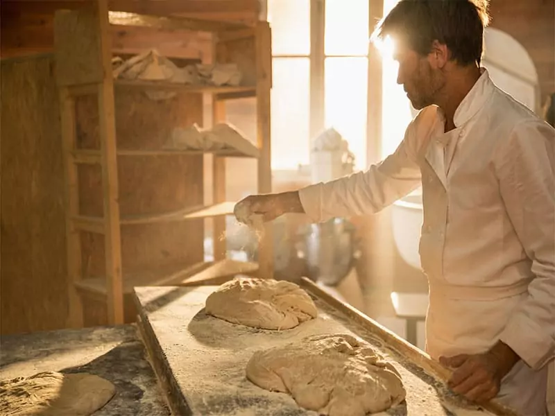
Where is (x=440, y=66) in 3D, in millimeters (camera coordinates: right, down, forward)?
(390, -338, 1447)

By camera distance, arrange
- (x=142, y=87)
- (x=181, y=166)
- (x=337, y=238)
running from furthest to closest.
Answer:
(x=337, y=238) > (x=181, y=166) > (x=142, y=87)

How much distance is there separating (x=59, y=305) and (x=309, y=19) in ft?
8.45

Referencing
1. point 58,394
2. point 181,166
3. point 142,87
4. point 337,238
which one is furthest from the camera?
point 337,238

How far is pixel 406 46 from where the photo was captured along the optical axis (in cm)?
146

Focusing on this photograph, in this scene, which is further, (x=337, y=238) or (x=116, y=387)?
(x=337, y=238)

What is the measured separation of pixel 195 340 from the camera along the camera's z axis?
5.29ft

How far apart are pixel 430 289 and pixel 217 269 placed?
1.63m

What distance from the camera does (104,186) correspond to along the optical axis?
2.60m

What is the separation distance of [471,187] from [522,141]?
164mm

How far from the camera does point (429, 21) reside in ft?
4.65

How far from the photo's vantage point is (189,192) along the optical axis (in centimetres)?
332

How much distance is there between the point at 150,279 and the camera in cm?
290

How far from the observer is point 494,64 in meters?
3.81

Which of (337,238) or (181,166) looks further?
(337,238)

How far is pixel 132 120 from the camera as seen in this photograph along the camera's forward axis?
3.09 metres

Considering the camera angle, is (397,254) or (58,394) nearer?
(58,394)

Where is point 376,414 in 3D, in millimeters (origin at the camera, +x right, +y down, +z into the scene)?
(196, 411, 1198)

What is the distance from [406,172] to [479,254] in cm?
44

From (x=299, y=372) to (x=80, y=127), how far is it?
80.1 inches

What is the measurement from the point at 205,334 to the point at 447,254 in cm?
68

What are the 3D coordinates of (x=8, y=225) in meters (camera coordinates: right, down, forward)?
(-1.45, 0.10, 3.25)

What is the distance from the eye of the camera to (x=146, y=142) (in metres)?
3.14
